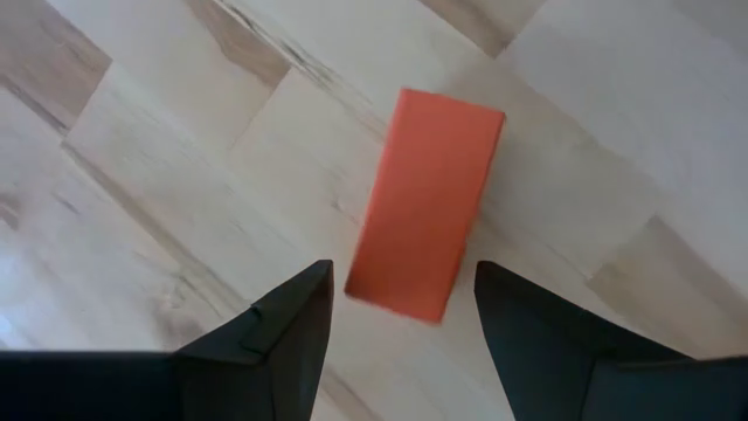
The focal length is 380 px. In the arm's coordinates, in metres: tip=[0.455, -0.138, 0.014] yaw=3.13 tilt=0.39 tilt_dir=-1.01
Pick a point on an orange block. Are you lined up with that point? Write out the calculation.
Orange block: at (442, 138)
Going straight down, the gripper lands at: (411, 280)
Gap right in the picture ~ 0.010 m
Gap up in the picture ~ 0.039 m
Picture right, in the arm's axes = (cos(yaw), sin(yaw)) = (cos(3.13), sin(3.13)) = (-1.000, 0.012)
Picture up, in the arm's axes = (-sin(yaw), cos(yaw)) = (-0.012, -1.000)
Move = gap right * picture right + gap up * picture up = 0.010 * (-1.000, 0.012) + 0.039 * (-0.012, -1.000) = (-0.010, -0.039) m
Goal = tip + move = (0.455, -0.138) + (-0.010, -0.039) = (0.445, -0.177) m
Length of the move = sqrt((-0.010)**2 + (-0.039)**2) = 0.040 m
Lined up (within 0.02 m)? 0.040 >= 0.02, so no
